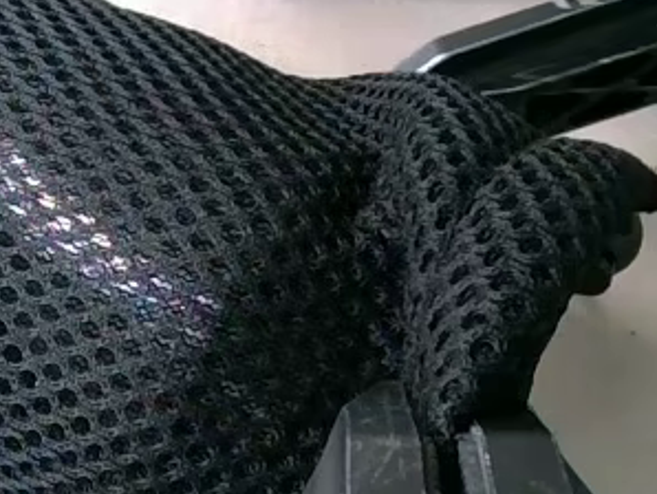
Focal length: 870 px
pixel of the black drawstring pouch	(73, 292)
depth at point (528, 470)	7 centimetres.
